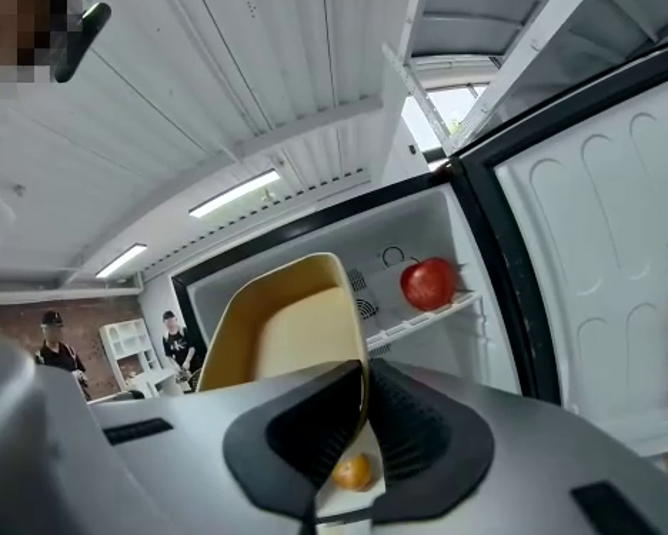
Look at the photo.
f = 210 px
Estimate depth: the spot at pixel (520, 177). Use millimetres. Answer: 156 mm
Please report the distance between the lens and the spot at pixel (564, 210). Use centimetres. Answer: 13.3 cm
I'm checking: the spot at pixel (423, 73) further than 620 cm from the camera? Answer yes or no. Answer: No
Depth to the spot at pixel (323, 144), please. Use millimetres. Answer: 2598 mm
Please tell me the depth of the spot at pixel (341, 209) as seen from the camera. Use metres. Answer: 0.251 m
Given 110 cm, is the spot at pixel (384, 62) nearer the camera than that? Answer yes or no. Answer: No
